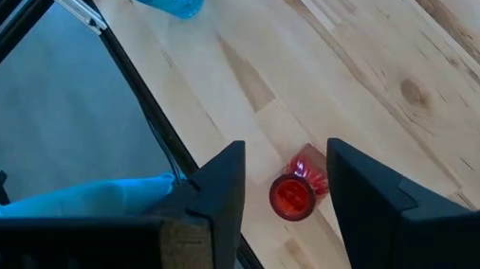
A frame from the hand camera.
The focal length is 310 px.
sideways and up-down gripper shift to the red vase @ (291, 196) (cm; use signs: + is left and down): [-1.7, 10.2]
end effector approach distance the red vase @ (291, 196) (cm): 10.6
